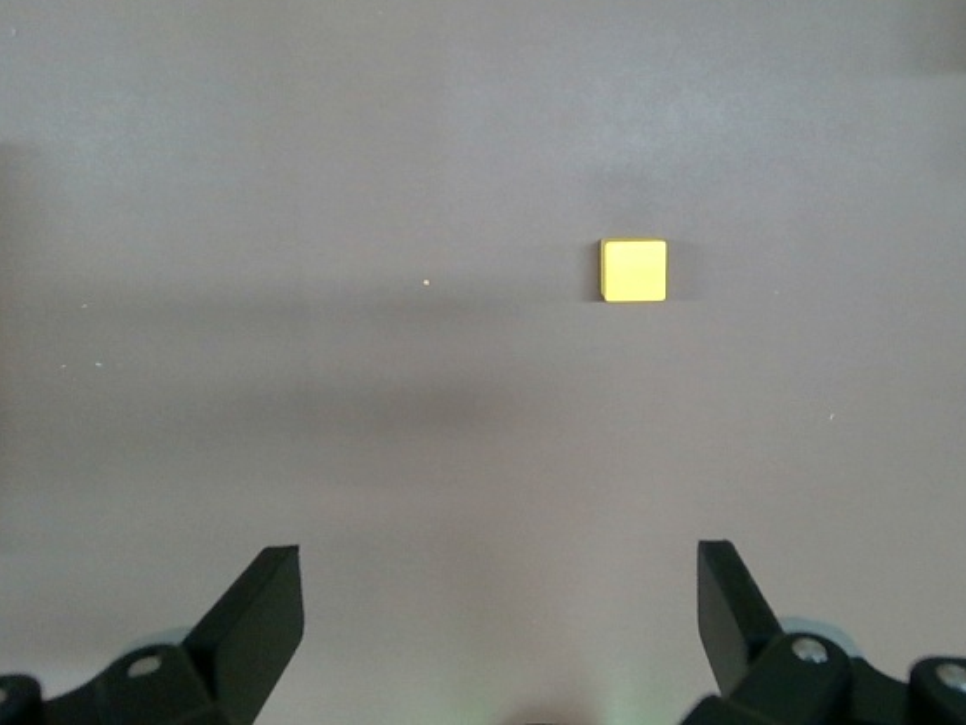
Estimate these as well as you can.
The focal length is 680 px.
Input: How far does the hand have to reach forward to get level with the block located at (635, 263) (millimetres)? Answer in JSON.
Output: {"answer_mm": 391}
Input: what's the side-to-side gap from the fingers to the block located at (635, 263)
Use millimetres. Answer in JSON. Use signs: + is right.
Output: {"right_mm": 88}
